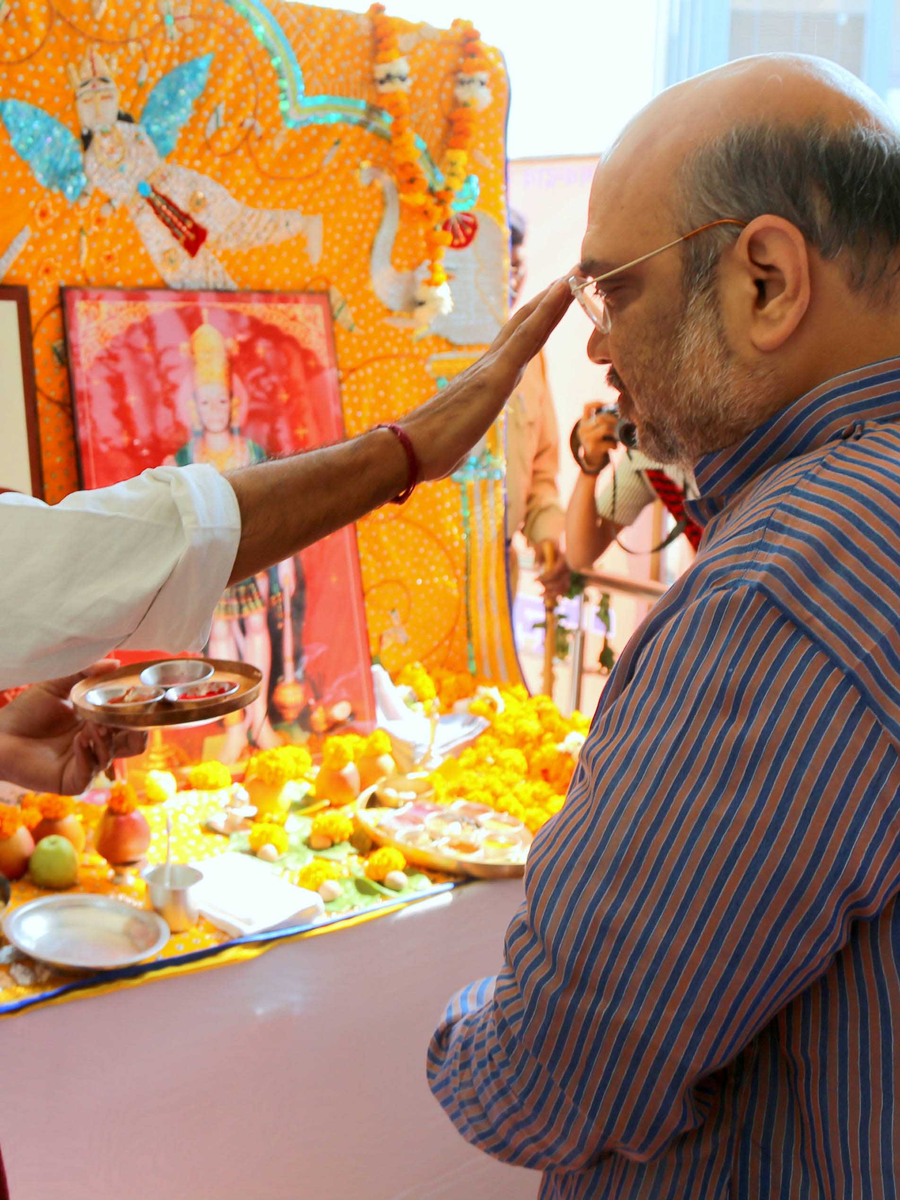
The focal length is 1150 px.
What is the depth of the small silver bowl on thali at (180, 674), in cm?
200.4
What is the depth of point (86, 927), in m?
2.514
